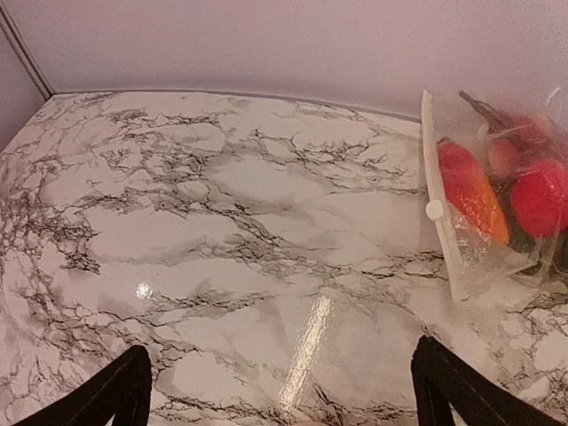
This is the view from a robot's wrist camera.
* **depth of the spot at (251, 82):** 44.8 cm
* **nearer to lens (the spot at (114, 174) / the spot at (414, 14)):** the spot at (414, 14)
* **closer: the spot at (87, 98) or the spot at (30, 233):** the spot at (30, 233)
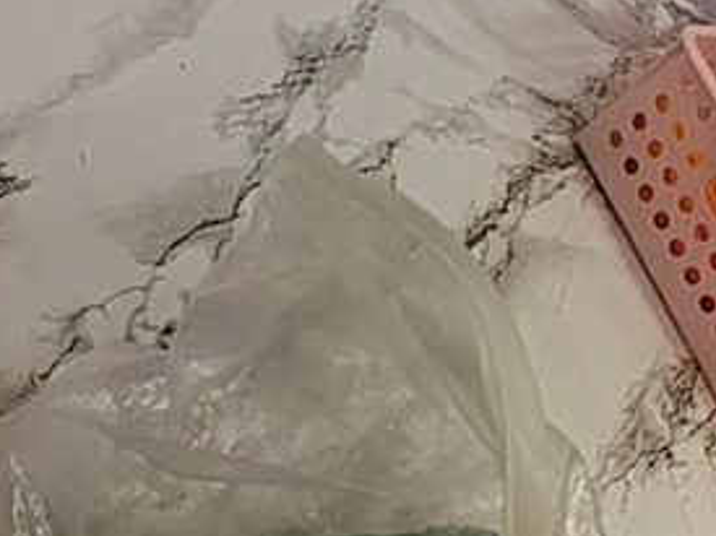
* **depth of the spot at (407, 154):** 34.5 cm
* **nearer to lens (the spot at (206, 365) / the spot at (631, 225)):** the spot at (206, 365)
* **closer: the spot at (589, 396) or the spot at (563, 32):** the spot at (589, 396)
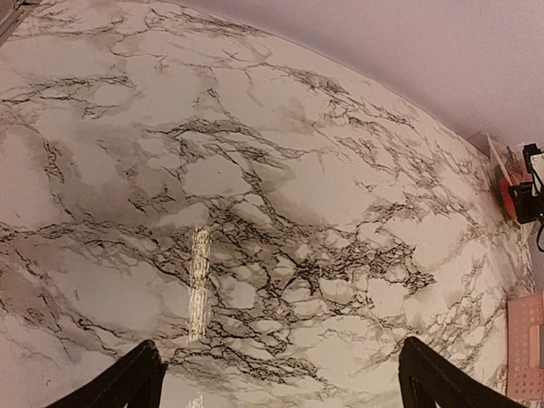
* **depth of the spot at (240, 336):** 19.8 cm
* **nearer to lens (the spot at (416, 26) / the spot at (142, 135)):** the spot at (142, 135)
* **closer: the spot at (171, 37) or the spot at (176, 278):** the spot at (176, 278)
